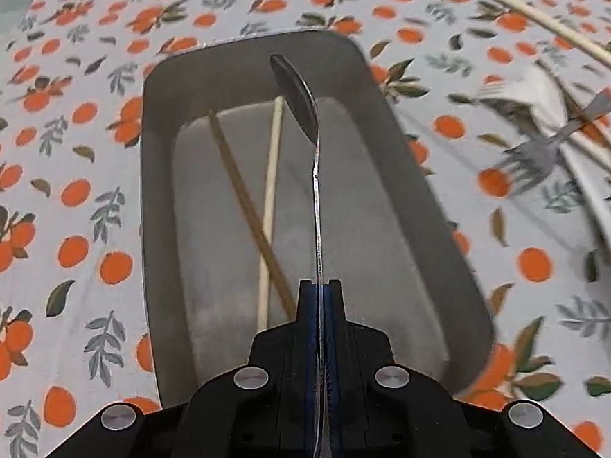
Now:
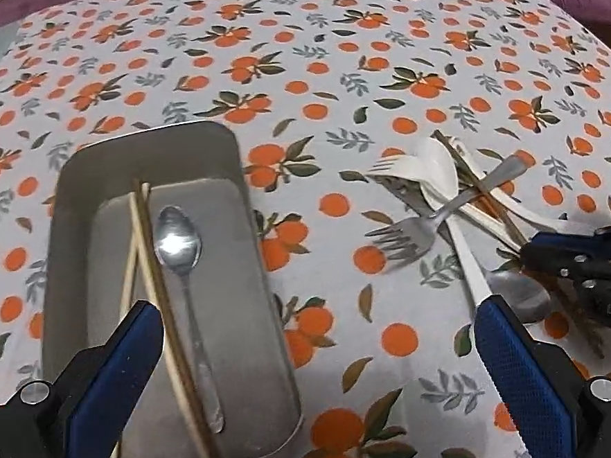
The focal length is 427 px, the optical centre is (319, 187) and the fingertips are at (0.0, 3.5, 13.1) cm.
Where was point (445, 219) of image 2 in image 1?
[559, 145]
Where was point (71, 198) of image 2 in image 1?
[156, 114]
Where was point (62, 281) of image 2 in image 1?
[157, 210]
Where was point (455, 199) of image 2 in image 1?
[566, 127]
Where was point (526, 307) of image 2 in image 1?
out of view
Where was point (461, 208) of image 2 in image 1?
[571, 135]
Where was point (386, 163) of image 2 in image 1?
[492, 88]
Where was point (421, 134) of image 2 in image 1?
[519, 64]
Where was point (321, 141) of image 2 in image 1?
[422, 64]
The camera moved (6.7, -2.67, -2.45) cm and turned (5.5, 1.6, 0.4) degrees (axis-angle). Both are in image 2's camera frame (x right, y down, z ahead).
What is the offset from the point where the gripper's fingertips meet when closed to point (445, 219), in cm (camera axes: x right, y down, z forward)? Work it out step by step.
Match in image 1: (559, 145)
Lens distortion: too large to triangulate
Estimated depth ≈ 28.4 cm
Right of the camera ≈ 8.6 cm
Down from the camera ≈ 2.2 cm
From the fingertips = (right, down, depth) - fingertips = (8.6, 2.2, 28.4) - (0.0, 3.5, 13.1) = (8.6, -1.3, 15.3) cm
Is that point where the fingertips would close? no
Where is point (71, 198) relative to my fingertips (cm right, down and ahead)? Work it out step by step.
Match in image 1: (156, 114)
Lens distortion: too large to triangulate
Estimated depth ≈ 24.9 cm
Right of the camera ≈ -16.5 cm
Down from the camera ≈ 0.7 cm
From the fingertips = (right, down, depth) - fingertips = (-16.5, 0.7, 24.9) - (0.0, 3.5, 13.1) = (-16.5, -2.8, 11.8) cm
Is that point where the fingertips would close? no
